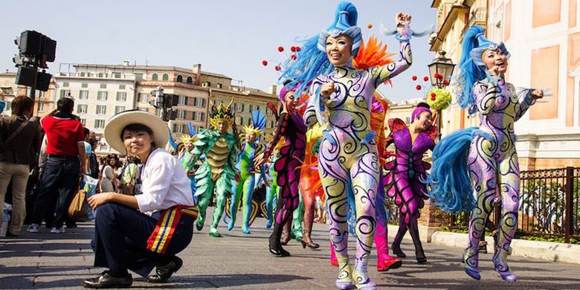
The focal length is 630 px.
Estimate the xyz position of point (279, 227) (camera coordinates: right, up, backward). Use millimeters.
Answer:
(-121, -997, -7539)

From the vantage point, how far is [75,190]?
30.0 feet

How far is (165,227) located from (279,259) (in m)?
2.61

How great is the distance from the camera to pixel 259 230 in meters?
12.7

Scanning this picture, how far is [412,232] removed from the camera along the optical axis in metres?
7.66

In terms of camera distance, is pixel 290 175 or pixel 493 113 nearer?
pixel 493 113

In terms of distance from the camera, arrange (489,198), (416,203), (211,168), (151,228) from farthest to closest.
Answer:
(211,168) > (416,203) > (489,198) > (151,228)

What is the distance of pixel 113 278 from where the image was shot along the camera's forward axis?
14.8 ft

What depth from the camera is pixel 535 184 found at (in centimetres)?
1089

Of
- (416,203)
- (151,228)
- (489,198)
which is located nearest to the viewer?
(151,228)

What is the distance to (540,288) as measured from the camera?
5.43 metres

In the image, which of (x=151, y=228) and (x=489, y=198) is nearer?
(x=151, y=228)

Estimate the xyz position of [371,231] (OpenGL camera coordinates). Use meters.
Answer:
(0.63, -0.67, -4.82)

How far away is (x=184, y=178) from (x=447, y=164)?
10.1 ft

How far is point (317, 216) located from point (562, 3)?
1048cm

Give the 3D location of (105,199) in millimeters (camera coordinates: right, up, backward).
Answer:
(-1315, -389, -4461)

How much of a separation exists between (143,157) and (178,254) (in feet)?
7.27

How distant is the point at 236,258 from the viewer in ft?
22.3

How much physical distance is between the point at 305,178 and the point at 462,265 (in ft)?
7.29

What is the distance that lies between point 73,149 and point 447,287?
5697mm

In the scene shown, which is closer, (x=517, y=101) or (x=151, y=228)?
(x=151, y=228)

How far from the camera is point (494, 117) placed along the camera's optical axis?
19.9ft

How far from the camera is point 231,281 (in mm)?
5035
